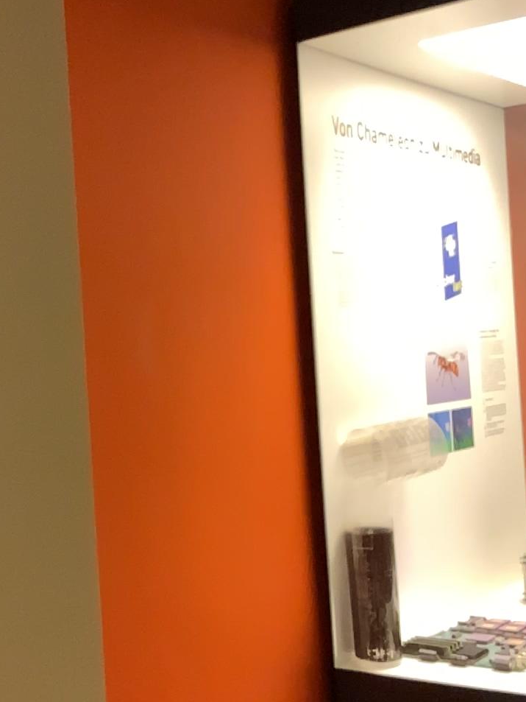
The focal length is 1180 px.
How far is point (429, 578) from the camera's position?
240 cm

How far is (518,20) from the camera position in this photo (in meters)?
2.05

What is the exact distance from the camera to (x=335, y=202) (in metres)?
2.16

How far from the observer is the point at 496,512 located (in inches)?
106

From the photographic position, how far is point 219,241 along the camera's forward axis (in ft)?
6.23

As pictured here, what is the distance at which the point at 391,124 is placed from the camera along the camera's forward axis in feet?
7.75

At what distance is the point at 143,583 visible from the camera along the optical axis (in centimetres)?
170

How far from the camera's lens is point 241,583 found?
189cm

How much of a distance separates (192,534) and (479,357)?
1.06 m

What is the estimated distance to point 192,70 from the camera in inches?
73.5

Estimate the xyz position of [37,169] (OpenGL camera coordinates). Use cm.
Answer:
(-26, 21, -137)

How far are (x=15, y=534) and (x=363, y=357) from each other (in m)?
1.02

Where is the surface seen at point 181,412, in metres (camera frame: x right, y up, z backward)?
(-0.12, -0.09, -1.79)

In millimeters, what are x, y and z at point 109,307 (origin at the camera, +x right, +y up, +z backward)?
(-218, 62, -1675)
